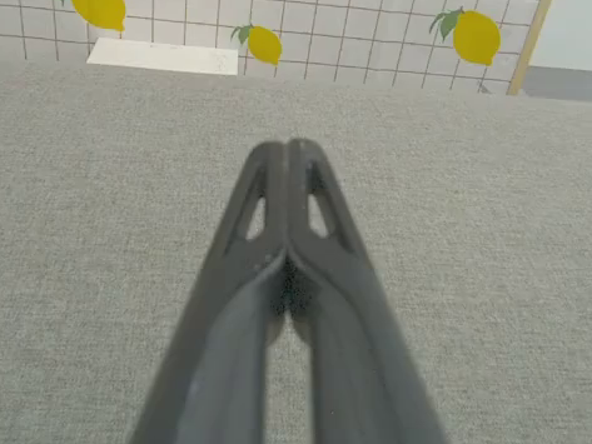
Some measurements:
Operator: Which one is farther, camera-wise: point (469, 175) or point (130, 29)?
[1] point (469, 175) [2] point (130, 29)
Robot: 2
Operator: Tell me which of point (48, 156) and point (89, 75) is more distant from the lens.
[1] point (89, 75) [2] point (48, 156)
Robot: 1
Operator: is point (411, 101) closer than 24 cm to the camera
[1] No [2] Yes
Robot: 1
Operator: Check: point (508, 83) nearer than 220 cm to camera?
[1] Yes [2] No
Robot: 1
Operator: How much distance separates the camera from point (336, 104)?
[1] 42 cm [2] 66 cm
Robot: 1
